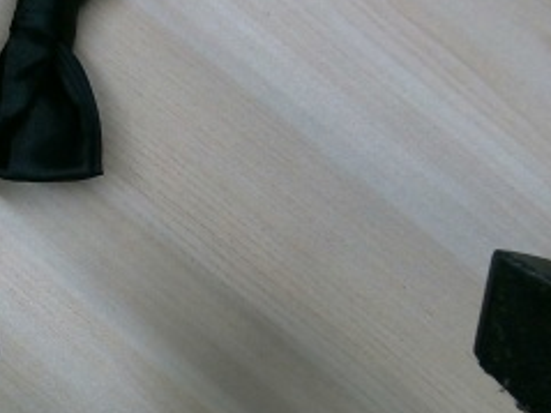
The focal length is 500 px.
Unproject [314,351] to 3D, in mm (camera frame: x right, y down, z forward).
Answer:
(11, 43, 151)

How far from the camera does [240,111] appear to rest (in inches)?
6.11

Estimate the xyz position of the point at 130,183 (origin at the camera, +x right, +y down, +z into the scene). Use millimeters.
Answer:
(-44, -7, 149)

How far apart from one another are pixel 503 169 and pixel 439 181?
1.9 centimetres

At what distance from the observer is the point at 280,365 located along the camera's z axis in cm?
14.9

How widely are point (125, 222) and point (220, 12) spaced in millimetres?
71

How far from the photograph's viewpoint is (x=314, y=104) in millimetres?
158

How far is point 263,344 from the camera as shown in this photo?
0.489ft

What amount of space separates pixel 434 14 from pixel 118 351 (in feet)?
0.460

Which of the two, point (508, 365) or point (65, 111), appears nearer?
point (508, 365)

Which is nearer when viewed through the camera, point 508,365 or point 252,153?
point 508,365

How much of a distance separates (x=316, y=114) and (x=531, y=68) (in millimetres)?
66

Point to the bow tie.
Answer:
(31, 107)

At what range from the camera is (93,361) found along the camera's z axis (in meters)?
0.142

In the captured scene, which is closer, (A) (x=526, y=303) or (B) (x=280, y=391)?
(A) (x=526, y=303)

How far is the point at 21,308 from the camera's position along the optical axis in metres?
0.141

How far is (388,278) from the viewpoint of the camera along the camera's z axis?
156mm

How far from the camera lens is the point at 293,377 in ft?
0.490
